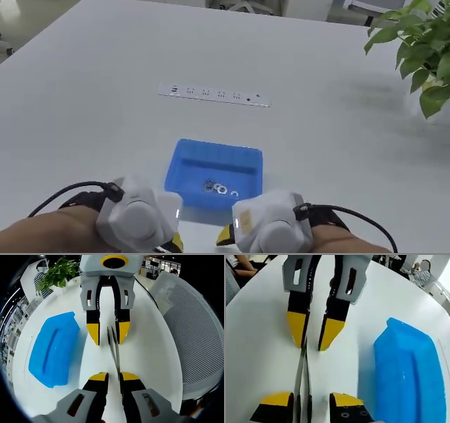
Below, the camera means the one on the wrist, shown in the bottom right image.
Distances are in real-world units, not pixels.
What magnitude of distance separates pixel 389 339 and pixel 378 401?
82 mm

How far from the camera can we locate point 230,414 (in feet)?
0.248

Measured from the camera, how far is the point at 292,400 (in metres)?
0.094

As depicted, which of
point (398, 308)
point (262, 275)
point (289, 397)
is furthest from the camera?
point (398, 308)

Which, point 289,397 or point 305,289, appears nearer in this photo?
point 289,397

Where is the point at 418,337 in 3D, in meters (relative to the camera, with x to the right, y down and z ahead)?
(0.147, -0.002, 0.192)

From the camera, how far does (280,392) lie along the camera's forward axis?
0.115 meters

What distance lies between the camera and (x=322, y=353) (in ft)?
0.528

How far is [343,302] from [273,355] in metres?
0.101

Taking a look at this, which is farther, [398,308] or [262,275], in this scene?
[398,308]

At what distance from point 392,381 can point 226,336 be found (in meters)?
0.219

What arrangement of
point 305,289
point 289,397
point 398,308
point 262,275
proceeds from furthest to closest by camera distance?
point 398,308, point 262,275, point 305,289, point 289,397

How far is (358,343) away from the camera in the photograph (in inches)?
7.54

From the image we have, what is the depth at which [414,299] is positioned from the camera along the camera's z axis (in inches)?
17.01

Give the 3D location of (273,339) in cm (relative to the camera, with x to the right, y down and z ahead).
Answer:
(-8.3, 0.1, 14.6)

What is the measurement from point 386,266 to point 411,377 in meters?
2.243

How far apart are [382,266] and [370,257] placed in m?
0.589

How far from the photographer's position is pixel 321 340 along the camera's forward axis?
0.143 metres

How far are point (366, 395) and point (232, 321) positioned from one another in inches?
8.45

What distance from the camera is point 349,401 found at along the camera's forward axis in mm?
91

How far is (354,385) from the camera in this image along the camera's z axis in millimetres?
150

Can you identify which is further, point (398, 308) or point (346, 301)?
point (398, 308)

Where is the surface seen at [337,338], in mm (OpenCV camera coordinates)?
(-1, -1, 183)
